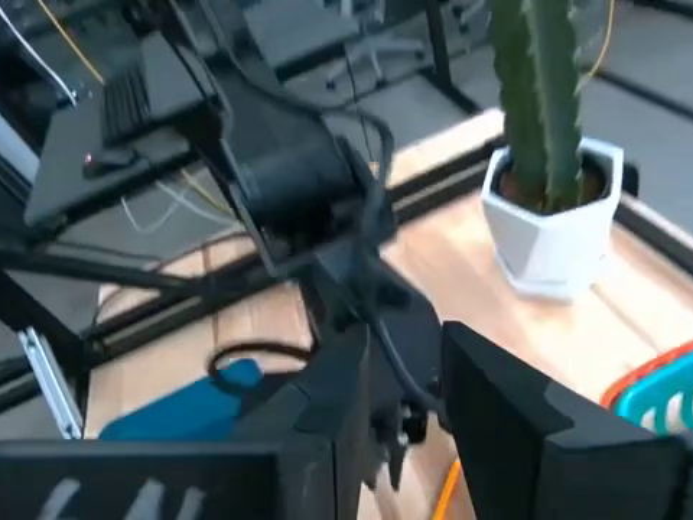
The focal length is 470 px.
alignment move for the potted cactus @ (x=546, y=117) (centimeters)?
Right: 14.8 cm; up: 2.9 cm

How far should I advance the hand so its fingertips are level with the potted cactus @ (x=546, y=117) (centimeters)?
Approximately 33.0 cm

